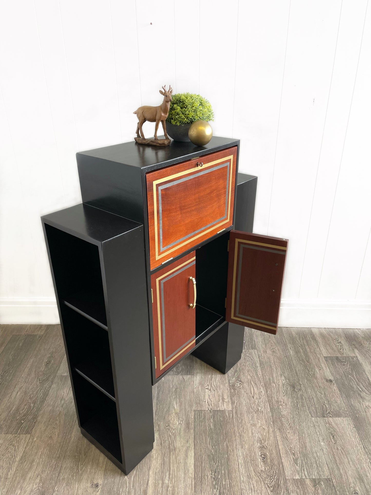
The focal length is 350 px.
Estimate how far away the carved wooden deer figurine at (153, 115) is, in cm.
136.6
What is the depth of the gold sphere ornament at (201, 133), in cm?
135.0
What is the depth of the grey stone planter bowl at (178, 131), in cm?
142.8
